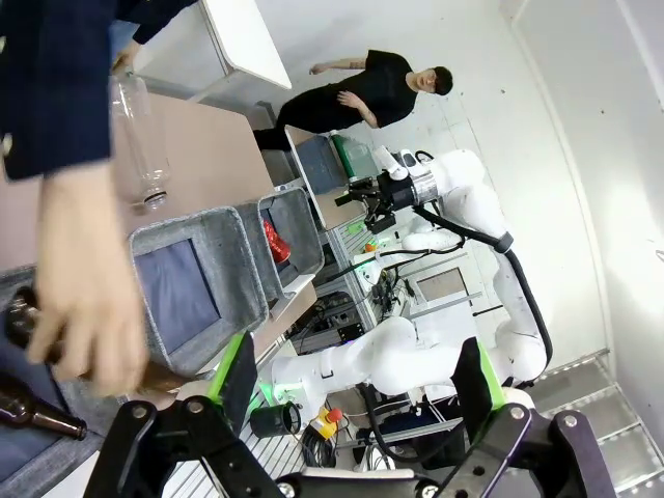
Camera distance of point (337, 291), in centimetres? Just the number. 206.8
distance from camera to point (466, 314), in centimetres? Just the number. 205.4
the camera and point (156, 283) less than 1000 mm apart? Yes
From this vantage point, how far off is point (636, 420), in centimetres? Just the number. 226.0
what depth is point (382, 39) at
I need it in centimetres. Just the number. 293.0
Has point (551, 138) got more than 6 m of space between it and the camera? No
